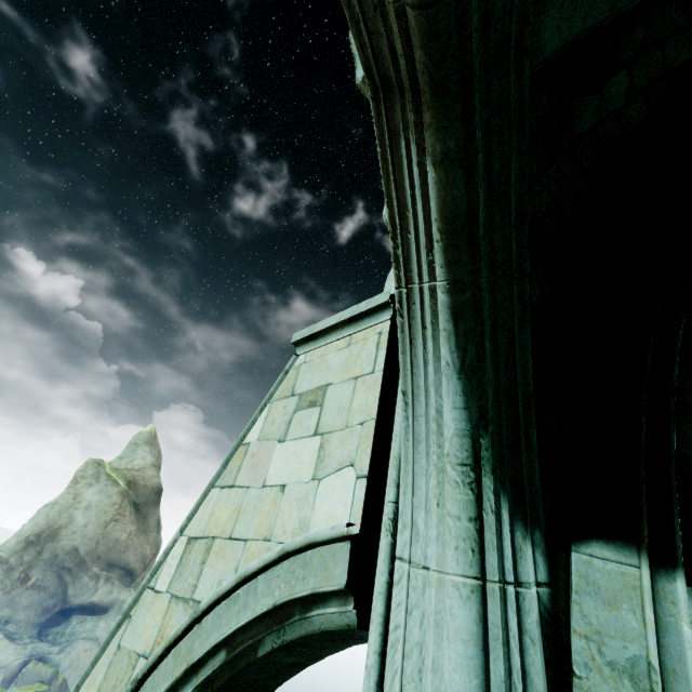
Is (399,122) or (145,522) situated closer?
(399,122)

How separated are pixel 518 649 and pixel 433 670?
281mm

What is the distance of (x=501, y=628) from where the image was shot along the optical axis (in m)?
1.11

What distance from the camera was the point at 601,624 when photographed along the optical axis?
3.83 ft

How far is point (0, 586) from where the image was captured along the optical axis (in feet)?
97.2

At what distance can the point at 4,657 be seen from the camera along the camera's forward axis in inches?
1012

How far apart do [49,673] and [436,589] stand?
130ft

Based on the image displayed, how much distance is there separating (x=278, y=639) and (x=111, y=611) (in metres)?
42.9

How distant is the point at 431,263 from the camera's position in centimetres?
142

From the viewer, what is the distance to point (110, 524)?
3519 cm

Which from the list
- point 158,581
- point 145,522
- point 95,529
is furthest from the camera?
point 145,522

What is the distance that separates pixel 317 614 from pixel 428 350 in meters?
1.58

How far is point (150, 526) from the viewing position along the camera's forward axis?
38.8m

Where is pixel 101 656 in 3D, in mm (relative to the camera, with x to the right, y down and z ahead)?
(-2071, 2629, 2926)

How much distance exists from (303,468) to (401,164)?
2.13 m

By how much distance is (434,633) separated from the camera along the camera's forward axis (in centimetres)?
115

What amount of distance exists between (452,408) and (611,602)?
817 mm

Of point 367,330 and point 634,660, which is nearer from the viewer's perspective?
point 634,660

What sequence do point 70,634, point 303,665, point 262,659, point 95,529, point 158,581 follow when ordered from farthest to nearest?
point 95,529, point 70,634, point 158,581, point 303,665, point 262,659

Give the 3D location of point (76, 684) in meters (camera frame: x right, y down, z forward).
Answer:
(-2.24, 2.82, 2.88)

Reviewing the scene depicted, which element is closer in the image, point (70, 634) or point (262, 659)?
point (262, 659)

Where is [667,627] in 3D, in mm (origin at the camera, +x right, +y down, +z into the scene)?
(1031, 903, 1109)

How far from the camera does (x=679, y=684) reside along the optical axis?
1.04m
